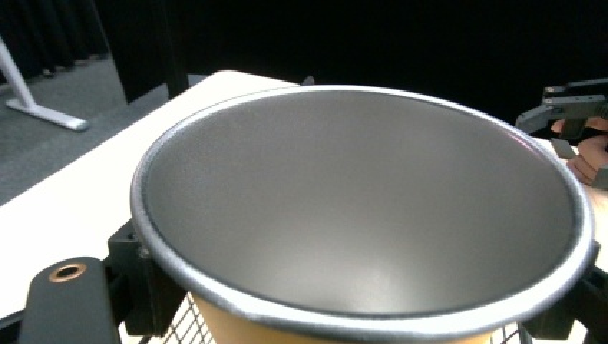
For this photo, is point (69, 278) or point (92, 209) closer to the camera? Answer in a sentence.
Point (69, 278) is nearer.
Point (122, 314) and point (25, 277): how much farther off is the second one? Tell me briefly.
by 0.151 m
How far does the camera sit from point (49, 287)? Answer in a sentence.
It's about 0.061 m away.
